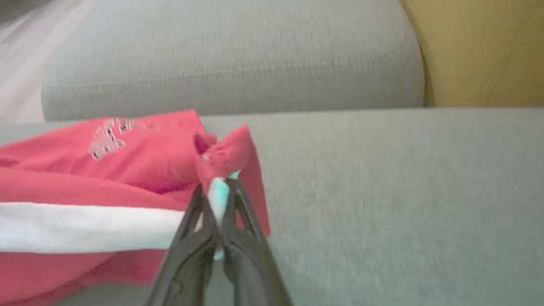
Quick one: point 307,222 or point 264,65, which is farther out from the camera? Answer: point 264,65
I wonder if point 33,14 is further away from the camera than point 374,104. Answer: yes
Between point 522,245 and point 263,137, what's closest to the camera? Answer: point 522,245
